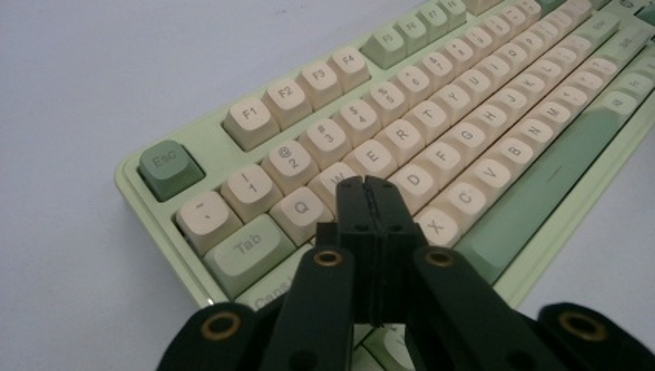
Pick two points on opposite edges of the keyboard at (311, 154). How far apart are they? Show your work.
Real size ≈ 23.2 cm
Edge pixels: (127, 157), (630, 151)
Size in the image = √((630 - 127)² + (157 - 151)²) = 503 px
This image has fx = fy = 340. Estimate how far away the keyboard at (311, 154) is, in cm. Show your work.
Depth = focal length · real size / size in the image = 340 · 23.2 / 503 = 15.7 cm
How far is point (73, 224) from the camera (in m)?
0.149
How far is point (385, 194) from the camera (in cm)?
9.0
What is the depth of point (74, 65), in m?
0.208
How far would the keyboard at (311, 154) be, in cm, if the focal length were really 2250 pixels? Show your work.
Depth = focal length · real size / size in the image = 2250 · 23.2 / 503 = 103.8 cm
